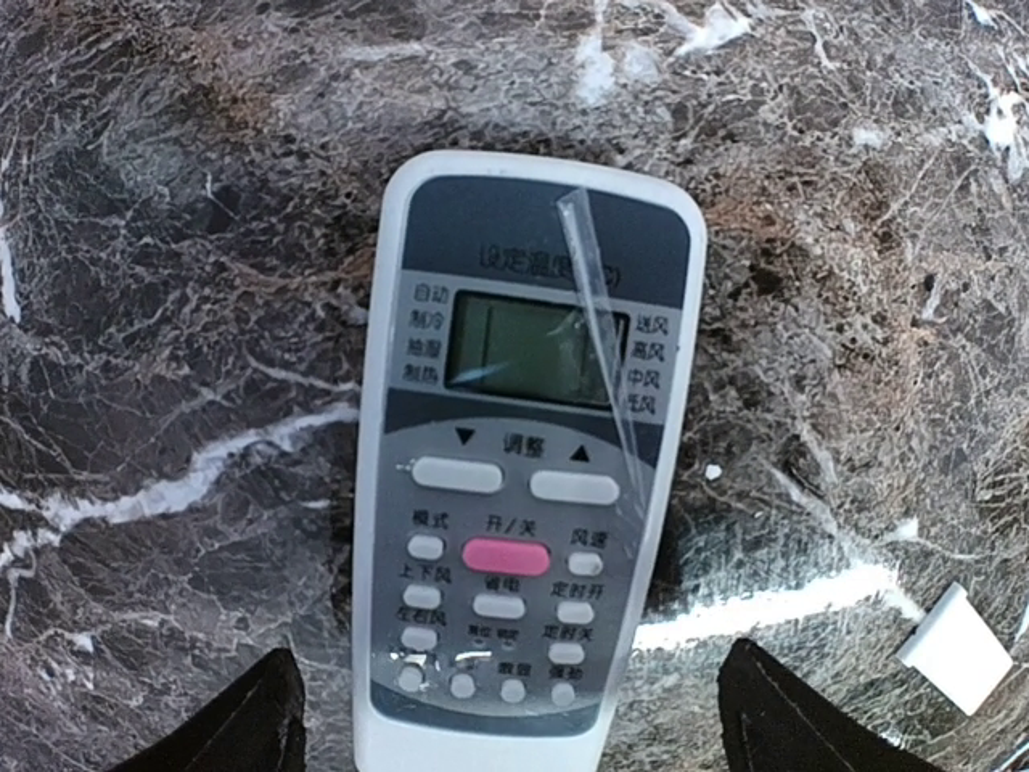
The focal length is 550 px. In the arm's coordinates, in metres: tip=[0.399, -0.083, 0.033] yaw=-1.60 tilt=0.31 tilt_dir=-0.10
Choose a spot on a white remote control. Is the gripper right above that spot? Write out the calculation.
White remote control: pixel (505, 542)
Spot straight below the gripper: (514, 677)
Gap right in the image ≈ -0.002 m
Gap up in the image ≈ 0.029 m
Image right, in the arm's axes = (cos(yaw), sin(yaw)) = (cos(-1.60), sin(-1.60)) = (-0.029, -1.000)
Image up, in the arm's axes = (-sin(yaw), cos(yaw)) = (1.000, -0.029)
Move = gap right · image right + gap up · image up = -0.002 · (-0.029, -1.000) + 0.029 · (1.000, -0.029) = (0.029, 0.001) m
Goal = tip + move = (0.399, -0.083) + (0.029, 0.001) = (0.428, -0.082) m
Distance to move = √(0.029² + 0.001²) = 0.029 m
Lined up (within 0.02 m)? 0.029 ≥ 0.02, so no
